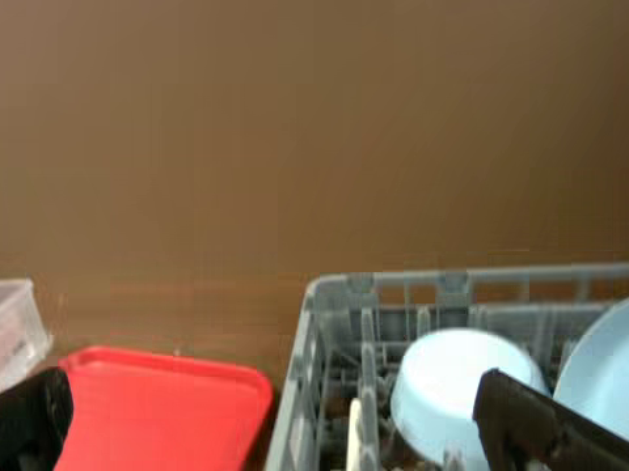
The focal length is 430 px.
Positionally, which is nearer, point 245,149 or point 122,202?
point 245,149

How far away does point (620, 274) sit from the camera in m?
0.437

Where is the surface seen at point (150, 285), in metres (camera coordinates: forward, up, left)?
(0.717, -0.088, 0.287)

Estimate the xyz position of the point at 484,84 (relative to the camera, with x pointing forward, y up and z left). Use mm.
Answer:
(519, 178, -198)

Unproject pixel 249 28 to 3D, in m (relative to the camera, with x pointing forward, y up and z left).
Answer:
(0.530, 0.263, 0.083)

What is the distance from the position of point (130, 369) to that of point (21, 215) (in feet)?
1.335

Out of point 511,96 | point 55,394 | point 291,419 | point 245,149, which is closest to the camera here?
point 55,394

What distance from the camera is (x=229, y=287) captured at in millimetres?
685

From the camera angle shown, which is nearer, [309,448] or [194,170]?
[309,448]

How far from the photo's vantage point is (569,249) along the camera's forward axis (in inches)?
23.14

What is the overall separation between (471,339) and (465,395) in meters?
0.062

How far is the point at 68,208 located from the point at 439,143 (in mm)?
594

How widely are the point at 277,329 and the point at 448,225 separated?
0.891 ft

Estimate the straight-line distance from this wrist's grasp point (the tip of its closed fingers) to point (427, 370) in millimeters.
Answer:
271

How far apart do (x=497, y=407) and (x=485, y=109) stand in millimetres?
507

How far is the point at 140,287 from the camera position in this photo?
0.721 meters

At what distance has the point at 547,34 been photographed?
1.605 ft

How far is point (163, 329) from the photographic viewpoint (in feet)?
1.933

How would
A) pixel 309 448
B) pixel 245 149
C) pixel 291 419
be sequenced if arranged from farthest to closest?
pixel 245 149 → pixel 309 448 → pixel 291 419

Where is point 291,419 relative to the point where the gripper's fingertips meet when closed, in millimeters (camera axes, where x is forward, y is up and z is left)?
(206, -96, 7)

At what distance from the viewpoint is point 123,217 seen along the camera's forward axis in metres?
0.675

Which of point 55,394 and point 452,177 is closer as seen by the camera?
point 55,394

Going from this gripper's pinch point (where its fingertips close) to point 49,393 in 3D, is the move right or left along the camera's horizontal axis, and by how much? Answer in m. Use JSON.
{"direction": "left", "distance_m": 0.044}

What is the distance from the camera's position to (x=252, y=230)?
648 mm

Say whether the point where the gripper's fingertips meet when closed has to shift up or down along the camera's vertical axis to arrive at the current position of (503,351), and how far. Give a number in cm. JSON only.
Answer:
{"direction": "down", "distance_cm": 5.6}

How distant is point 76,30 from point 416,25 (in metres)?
0.454

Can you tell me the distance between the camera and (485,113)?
20.97 inches
